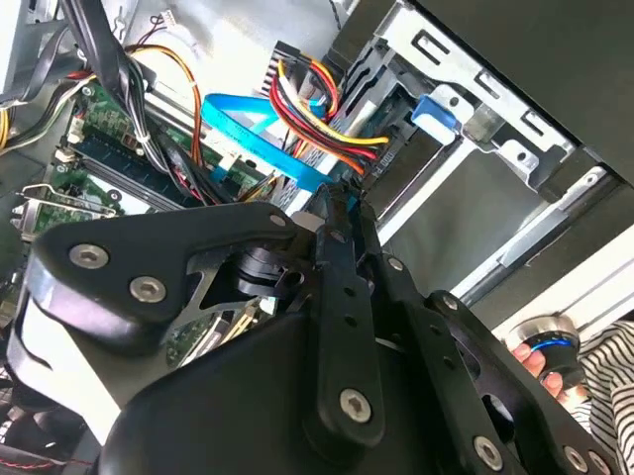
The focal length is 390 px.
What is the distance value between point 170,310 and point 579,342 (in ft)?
1.54

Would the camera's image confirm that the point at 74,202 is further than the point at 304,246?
Yes

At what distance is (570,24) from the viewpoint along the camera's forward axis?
0.11 meters

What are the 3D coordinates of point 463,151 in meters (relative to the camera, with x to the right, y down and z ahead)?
(0.059, -0.033, 0.155)

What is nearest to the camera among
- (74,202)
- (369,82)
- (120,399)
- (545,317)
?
(120,399)

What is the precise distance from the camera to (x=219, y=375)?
0.06 metres

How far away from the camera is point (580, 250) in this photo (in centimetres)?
15.6

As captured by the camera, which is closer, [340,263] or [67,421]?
[340,263]

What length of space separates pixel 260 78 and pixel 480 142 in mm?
189

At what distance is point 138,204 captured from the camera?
333mm

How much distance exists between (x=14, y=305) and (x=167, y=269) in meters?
0.39

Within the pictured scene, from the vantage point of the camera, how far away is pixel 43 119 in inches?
11.44

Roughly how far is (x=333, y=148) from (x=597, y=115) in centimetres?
9.0

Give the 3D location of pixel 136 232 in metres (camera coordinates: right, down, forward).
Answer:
(-0.037, -0.001, 0.081)

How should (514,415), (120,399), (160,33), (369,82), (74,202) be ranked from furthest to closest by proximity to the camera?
(74,202) > (160,33) > (369,82) > (514,415) > (120,399)

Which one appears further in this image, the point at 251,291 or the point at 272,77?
the point at 272,77

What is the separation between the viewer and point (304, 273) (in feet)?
0.34

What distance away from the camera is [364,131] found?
0.525ft

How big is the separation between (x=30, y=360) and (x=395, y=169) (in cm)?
13.4

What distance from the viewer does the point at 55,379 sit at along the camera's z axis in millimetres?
70

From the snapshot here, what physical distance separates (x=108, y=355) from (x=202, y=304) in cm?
3.4

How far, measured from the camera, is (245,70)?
0.944ft

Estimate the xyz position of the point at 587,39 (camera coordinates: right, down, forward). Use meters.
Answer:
(0.081, -0.058, 0.115)
